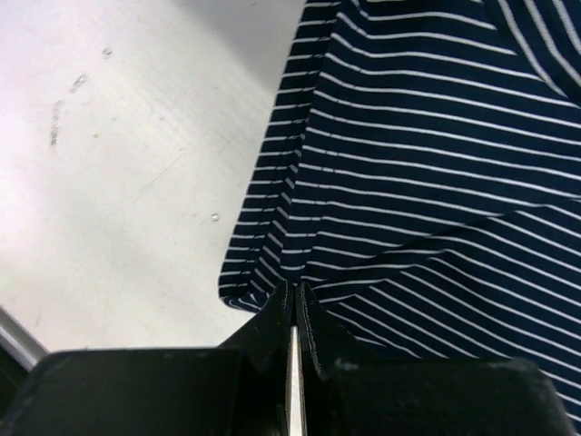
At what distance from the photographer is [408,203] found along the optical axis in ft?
0.482

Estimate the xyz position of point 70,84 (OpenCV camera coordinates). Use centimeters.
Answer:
(-11.3, -6.9, 17.6)

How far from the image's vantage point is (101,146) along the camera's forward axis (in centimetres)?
18.0

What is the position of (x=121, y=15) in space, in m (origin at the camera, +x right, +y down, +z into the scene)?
(-0.081, -0.095, 0.162)

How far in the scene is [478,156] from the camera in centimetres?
13.8

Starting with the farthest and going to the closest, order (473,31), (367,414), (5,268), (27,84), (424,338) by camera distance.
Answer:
(5,268) > (27,84) > (424,338) > (473,31) > (367,414)

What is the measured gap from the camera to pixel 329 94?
0.145 meters

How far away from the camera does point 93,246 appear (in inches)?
7.67

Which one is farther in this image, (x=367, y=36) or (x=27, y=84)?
(x=27, y=84)

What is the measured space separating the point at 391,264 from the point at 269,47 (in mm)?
106

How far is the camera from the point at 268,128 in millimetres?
154

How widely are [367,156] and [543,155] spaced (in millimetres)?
66

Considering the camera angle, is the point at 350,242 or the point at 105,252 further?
the point at 105,252

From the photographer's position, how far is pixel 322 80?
14.4cm

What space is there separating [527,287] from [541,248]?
1.7 cm

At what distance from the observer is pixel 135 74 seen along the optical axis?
0.167 metres

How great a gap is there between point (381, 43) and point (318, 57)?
0.025 meters
